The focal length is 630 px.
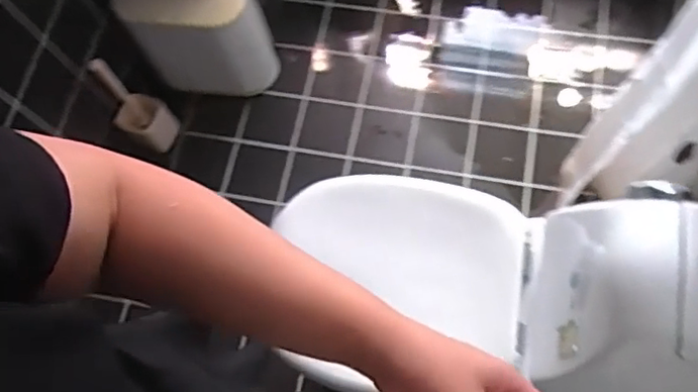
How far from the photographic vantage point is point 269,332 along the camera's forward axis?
45.2cm

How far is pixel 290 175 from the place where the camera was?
5.416 ft

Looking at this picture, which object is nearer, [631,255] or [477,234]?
[631,255]

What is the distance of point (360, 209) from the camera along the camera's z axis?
1.124 meters

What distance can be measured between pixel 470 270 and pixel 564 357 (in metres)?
0.248

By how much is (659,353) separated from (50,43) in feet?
3.954

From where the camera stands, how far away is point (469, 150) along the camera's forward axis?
1.601 m

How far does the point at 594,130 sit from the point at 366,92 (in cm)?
61.5

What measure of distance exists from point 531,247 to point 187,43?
3.005 ft

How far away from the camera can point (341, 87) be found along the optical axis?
170.0 centimetres

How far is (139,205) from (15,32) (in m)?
0.979

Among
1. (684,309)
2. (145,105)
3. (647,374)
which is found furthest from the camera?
(145,105)

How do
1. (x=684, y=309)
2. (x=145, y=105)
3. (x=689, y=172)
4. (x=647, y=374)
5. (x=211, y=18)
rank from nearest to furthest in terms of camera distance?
(x=684, y=309) → (x=647, y=374) → (x=689, y=172) → (x=211, y=18) → (x=145, y=105)

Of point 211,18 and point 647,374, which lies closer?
point 647,374

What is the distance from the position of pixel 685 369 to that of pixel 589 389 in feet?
0.658

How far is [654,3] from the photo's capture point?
1696 mm

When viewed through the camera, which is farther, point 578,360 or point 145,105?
point 145,105

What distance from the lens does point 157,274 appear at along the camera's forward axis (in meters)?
0.435

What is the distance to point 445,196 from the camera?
108.5 cm

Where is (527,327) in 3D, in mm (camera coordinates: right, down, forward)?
(290, 212, 1012)

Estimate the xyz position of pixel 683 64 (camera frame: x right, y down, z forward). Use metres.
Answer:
(0.449, -0.177, 0.813)

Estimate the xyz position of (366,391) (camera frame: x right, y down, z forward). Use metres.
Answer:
(0.029, 0.315, 1.030)

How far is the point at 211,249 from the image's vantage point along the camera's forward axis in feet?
1.436
